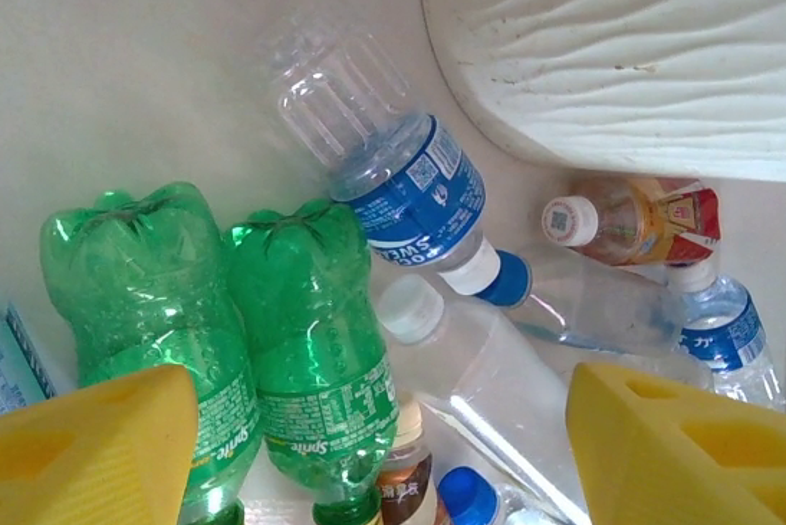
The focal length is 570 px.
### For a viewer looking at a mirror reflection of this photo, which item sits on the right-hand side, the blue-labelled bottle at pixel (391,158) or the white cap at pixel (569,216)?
the blue-labelled bottle

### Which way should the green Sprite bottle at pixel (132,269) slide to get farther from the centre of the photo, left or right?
left

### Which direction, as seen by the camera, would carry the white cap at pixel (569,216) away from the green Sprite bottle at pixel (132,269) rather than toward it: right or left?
right

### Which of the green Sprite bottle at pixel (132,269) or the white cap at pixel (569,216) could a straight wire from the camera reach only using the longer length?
the white cap

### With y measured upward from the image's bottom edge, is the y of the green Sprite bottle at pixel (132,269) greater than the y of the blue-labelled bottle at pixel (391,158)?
no

